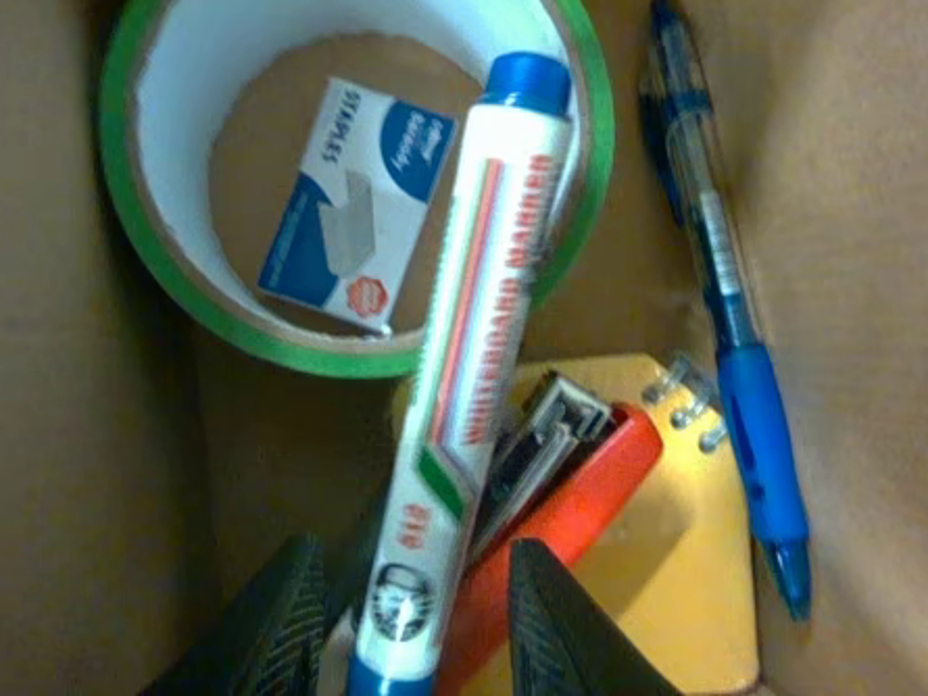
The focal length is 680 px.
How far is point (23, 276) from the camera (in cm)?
8.7
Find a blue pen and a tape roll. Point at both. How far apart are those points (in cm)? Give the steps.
Blue pen: at (676, 101), depth ≈ 16.3 cm
Tape roll: at (230, 5), depth ≈ 13.1 cm
Gap across the image ≈ 9.9 cm
Depth gap = 16.3 - 13.1 = 3.2 cm
Distance = sqrt(gap across the image^2 + depth gap^2) = sqrt(9.9^2 + 3.2^2) = 10.4 cm
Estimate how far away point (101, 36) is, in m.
0.12
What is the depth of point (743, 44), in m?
0.15
